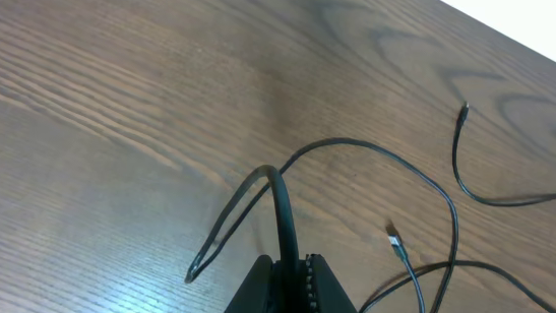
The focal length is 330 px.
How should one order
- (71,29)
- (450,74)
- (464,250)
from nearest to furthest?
(71,29) → (464,250) → (450,74)

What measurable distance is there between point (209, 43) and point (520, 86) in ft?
1.423

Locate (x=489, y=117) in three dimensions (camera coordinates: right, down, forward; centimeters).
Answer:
(29.1, -5.4, 43.9)

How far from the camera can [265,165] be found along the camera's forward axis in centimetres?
36.9

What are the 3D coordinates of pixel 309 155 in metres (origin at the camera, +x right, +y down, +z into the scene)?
(0.038, -0.001, 0.389)

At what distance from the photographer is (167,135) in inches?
14.41

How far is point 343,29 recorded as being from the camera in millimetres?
419

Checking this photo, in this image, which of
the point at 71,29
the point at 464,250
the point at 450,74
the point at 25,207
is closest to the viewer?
the point at 25,207

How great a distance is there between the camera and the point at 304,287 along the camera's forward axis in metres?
0.083

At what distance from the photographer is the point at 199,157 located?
1.209 ft

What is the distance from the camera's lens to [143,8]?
381 mm

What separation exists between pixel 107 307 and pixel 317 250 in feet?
0.735

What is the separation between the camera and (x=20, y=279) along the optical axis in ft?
1.069

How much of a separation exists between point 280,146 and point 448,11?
1.025ft

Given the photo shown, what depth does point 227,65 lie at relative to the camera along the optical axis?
15.27 inches

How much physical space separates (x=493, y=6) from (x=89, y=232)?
562 mm

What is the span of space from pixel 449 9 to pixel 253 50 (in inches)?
11.32

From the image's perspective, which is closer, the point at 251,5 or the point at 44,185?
the point at 44,185

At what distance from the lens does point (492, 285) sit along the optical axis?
1.331 feet

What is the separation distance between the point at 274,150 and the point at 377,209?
14.3 centimetres

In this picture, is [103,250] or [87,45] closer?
[103,250]

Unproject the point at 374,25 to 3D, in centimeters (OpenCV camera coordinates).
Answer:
(12.7, -17.2, 42.8)

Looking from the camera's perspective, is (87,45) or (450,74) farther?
(450,74)
